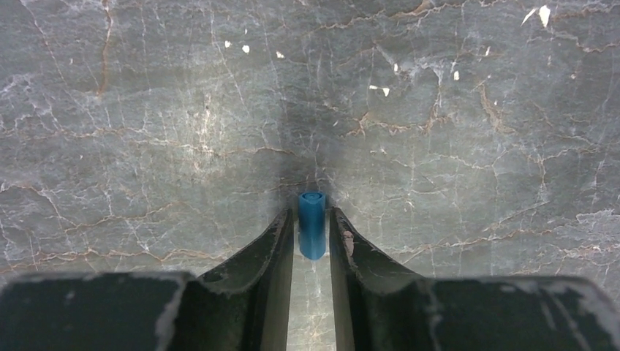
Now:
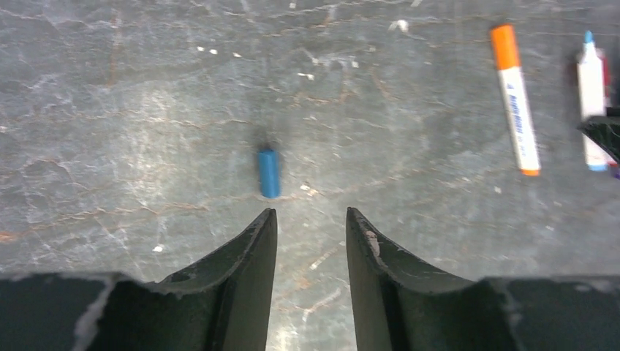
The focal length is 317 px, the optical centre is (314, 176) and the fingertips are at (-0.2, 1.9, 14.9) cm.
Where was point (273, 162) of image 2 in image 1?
[318, 210]
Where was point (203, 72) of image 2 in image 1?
[230, 78]
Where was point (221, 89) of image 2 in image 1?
[254, 104]
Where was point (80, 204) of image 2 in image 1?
[67, 242]
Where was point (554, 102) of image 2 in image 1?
out of view
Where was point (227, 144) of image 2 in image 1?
[257, 180]
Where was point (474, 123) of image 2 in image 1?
out of view
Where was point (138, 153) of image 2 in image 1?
[139, 185]
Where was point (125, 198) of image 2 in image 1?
[122, 239]
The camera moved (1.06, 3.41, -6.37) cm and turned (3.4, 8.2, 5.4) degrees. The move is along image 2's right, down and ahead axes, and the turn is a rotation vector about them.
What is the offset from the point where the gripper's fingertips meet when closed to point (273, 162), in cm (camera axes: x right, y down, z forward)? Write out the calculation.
Same point in image 1: (318, 210)
Lens distortion: small
Corrected for the turn = (318, 210) rotated by (-3.4, -8.2, -5.4) degrees = (276, 231)
Shift in y = 231 − 162 = 69 px
Pixels from centre = 231 − 176 = 55 px
Depth = (focal length × move down − pixels from centre × move ahead) / shift = (317 × 3.41 − 55 × (-6.37)) / 69 = (1080.97 − (-350.35)) / 69 = 1431.32 / 69 = 20.7 cm
Right of the camera = (x − centre x) × depth / focal length = (273 − 314) × 20.7 / 317 = -2.7 cm
Down from the camera = (y − centre y) × depth / focal length = (162 − 176) × 20.7 / 317 = -0.9 cm
From the fingertips = (right, down, depth) − fingertips = (-2.7, -0.9, 20.7) − (-0.2, 1.9, 14.9) = (-2.5, -2.8, 5.8) cm
Would closing now pinch that exact spot? no
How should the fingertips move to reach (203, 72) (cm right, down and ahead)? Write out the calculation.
Same point in image 1: (230, 78)
Lens distortion: small
Corrected for the turn = (230, 78) rotated by (-3.4, -8.2, -5.4) degrees = (173, 105)
Shift in y = 105 − 72 = 33 px
Pixels from centre = 105 − 176 = -71 px
Depth = (focal length × move down − pixels from centre × move ahead) / shift = (317 × 3.41 − (-71) × (-6.37)) / 33 = (1080.97 − 452.27) / 33 = 628.7 / 33 = 19.1 cm
Right of the camera = (x − centre x) × depth / focal length = (203 − 314) × 19.1 / 317 = -6.7 cm
Down from the camera = (y − centre y) × depth / focal length = (72 − 176) × 19.1 / 317 = -6.3 cm
From the fingertips = (right, down, depth) − fingertips = (-6.7, -6.3, 19.1) − (-0.2, 1.9, 14.9) = (-6.5, -8.2, 4.2) cm
Would closing now pinch that exact spot? no
